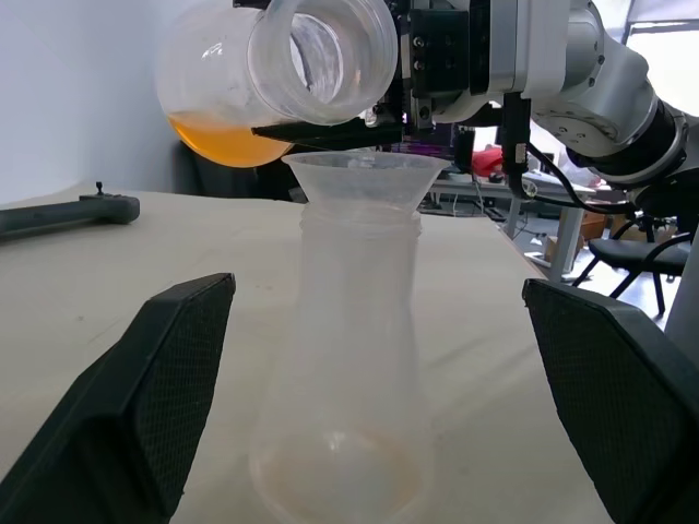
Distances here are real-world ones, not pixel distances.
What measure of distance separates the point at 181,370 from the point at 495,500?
0.19 metres

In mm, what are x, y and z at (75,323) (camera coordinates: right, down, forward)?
(-211, 48, 332)

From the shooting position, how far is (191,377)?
0.07 meters

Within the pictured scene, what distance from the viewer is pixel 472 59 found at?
195 mm

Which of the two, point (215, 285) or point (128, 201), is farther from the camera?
point (128, 201)

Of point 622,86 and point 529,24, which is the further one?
point 622,86

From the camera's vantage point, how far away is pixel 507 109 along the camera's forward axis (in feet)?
0.73

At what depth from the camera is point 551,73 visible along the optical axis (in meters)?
0.20

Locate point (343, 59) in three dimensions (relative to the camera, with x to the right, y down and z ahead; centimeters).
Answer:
(-0.2, -8.6, 18.3)

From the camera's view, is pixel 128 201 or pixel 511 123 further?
pixel 128 201

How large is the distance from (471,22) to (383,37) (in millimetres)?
43

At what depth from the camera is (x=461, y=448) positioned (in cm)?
23.3

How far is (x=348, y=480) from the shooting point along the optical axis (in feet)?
0.68

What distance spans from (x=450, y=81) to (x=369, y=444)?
0.19 m

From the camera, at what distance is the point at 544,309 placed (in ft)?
0.31

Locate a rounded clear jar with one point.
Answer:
(274, 76)

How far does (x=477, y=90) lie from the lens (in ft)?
0.67

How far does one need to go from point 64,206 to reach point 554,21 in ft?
1.95
